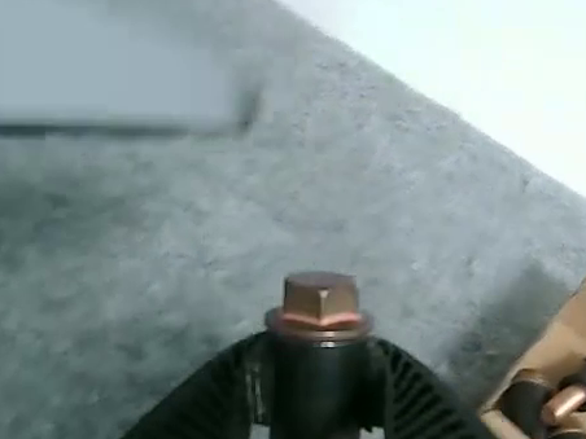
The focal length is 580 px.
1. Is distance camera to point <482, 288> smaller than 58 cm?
Yes.
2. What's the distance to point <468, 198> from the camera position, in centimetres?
36.4 cm.
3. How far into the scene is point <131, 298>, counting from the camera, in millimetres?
241 mm.
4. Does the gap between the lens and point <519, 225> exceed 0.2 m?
Yes.
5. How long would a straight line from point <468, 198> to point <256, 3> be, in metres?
0.236 m.
